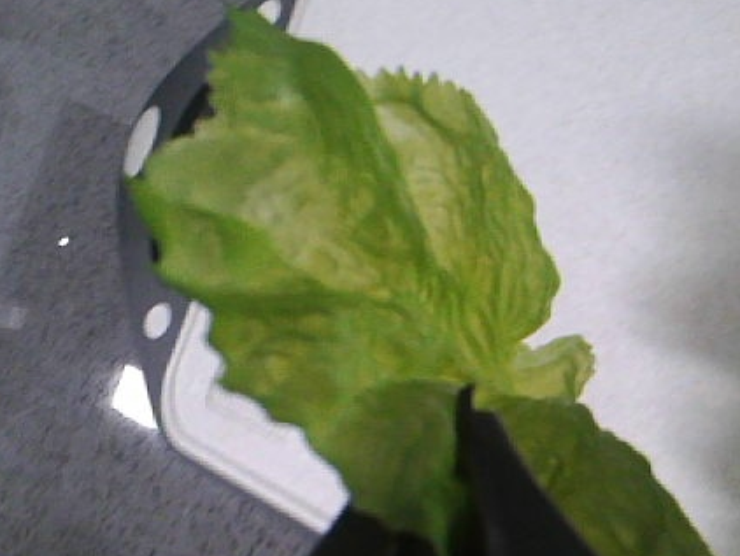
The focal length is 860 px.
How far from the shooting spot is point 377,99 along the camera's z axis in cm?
12.3

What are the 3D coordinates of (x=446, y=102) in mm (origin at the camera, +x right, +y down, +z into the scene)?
(11, -26, 129)

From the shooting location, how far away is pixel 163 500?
36.6 centimetres

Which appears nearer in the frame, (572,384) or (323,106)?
(323,106)

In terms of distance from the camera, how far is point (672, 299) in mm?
242

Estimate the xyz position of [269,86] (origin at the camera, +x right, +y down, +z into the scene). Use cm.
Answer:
(-1.3, -2.5, 11.2)

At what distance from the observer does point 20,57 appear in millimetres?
565

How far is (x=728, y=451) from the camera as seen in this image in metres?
0.22

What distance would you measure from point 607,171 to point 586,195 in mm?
10

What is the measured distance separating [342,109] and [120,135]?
374 millimetres

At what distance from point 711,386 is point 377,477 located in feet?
0.53

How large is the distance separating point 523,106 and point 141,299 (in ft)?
0.65

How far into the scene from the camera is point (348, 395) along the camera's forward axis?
0.11 meters

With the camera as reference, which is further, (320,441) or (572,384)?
(572,384)

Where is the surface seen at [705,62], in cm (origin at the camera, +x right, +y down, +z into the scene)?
(10.2, -6.5, 25.5)

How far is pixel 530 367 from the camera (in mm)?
136

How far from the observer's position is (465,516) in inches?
3.72

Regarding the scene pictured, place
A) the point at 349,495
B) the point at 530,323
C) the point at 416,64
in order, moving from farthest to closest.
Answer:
the point at 416,64
the point at 530,323
the point at 349,495

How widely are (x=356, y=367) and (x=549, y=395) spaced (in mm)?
44

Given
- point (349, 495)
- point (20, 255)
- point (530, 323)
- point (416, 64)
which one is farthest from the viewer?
point (20, 255)

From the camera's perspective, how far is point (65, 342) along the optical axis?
0.44m

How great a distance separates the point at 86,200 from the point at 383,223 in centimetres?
38.6

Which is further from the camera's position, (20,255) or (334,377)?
(20,255)
